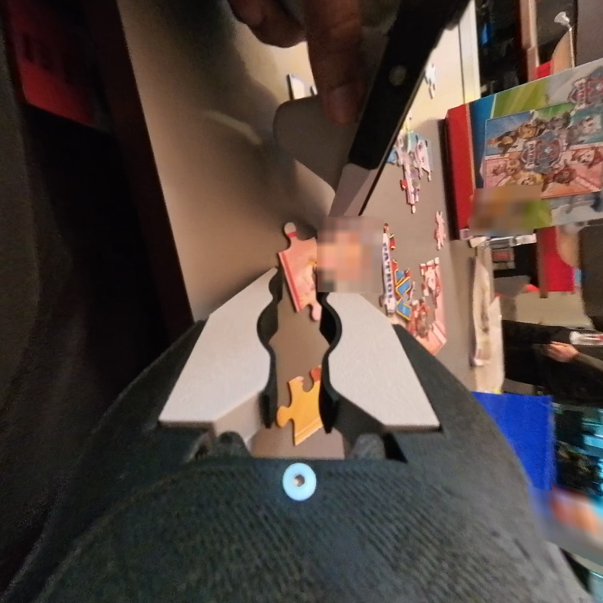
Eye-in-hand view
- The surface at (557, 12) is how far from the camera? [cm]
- 161.4 cm or so.
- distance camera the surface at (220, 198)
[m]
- It's roughly 0.130 m from the lens.
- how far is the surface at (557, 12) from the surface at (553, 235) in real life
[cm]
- Roughly 147.4 cm in a straight line.
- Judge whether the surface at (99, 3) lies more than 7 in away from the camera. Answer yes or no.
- no
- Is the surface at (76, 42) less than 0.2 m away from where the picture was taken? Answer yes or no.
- yes
